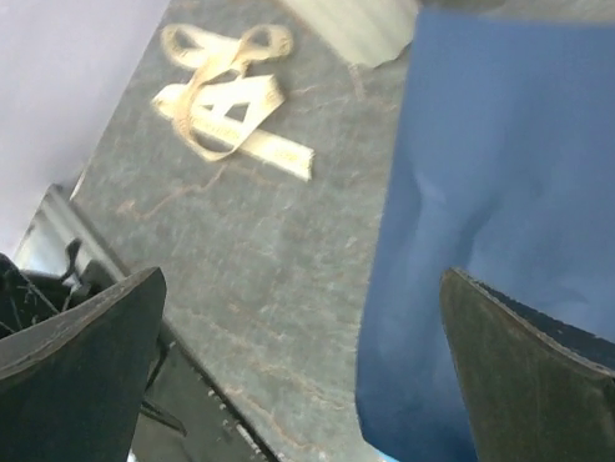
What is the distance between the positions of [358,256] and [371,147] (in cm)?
9.3

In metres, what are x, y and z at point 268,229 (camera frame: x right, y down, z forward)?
(-0.036, -0.002, 0.462)

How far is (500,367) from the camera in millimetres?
106

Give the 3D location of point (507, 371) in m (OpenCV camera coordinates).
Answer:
(0.041, 0.029, 0.102)

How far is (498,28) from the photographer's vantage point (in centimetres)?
36.4

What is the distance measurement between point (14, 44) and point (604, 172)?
0.696 metres

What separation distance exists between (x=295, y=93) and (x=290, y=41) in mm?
61

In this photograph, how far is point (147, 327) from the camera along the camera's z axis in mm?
136

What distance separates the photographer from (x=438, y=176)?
0.369 m

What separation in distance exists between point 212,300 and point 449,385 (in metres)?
0.247

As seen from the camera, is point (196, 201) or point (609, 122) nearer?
point (609, 122)

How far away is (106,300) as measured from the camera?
0.379ft

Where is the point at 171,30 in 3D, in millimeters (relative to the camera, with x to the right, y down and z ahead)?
(-184, -271, 645)

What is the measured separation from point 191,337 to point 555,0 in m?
0.429

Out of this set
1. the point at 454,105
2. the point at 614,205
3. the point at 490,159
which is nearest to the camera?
the point at 614,205

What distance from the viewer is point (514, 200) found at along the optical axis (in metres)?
0.331

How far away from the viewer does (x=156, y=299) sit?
143mm

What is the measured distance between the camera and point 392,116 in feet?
1.331

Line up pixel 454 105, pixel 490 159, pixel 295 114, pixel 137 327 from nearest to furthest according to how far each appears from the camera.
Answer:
1. pixel 137 327
2. pixel 490 159
3. pixel 454 105
4. pixel 295 114

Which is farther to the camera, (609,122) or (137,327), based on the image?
(609,122)

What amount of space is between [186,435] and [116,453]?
0.378 metres

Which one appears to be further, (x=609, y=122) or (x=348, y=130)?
(x=348, y=130)

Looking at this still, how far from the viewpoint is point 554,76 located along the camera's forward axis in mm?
332
